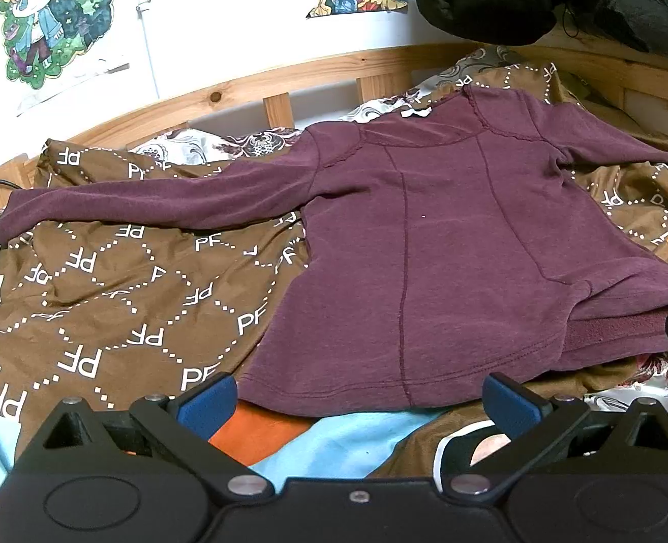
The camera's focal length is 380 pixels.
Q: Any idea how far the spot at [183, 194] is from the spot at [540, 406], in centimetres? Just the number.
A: 45.5
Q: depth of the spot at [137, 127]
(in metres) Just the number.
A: 0.558
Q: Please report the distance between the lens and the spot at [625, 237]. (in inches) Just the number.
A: 12.0
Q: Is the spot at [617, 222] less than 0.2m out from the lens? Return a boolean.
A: false
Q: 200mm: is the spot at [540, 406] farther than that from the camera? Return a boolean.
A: false
